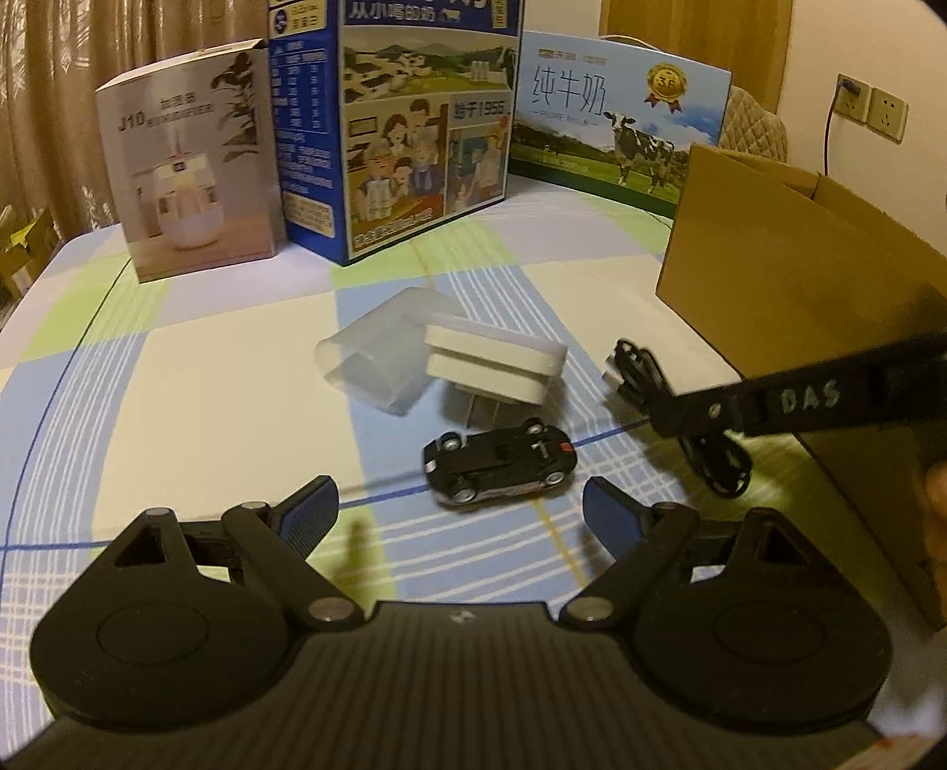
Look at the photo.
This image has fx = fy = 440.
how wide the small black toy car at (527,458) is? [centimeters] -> Roughly 2.8 centimeters.
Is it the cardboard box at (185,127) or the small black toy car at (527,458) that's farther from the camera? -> Looks like the cardboard box.
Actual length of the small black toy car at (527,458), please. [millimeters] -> I'd put the small black toy car at (527,458) at 64 millimeters.
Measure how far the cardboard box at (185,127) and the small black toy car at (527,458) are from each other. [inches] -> My estimate is 12.6 inches.
